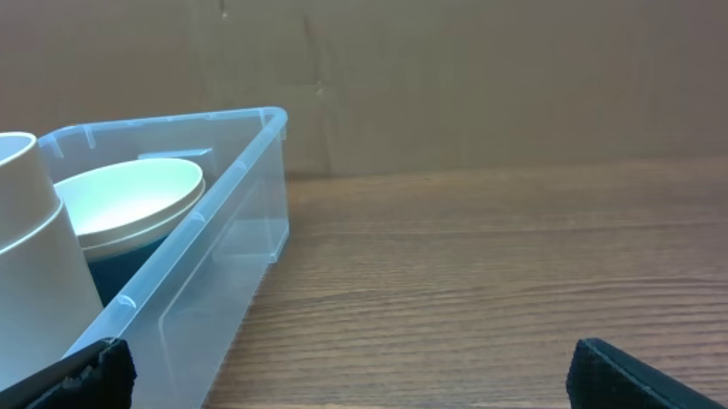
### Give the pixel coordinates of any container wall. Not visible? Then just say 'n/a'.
(228, 214)

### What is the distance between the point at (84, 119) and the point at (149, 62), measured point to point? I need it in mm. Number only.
139

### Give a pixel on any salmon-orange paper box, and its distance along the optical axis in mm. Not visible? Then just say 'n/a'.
n/a

